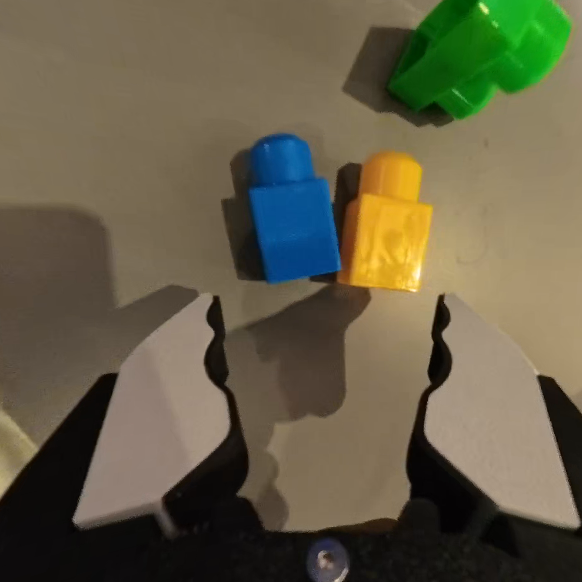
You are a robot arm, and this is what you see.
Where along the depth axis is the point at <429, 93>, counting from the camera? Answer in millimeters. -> 153 mm
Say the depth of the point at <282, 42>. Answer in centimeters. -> 16.8 cm
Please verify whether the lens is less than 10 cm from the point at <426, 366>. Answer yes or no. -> no
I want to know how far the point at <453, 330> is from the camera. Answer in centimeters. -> 9.8 cm
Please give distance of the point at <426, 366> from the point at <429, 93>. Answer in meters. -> 0.131 m
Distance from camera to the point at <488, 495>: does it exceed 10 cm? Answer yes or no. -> no
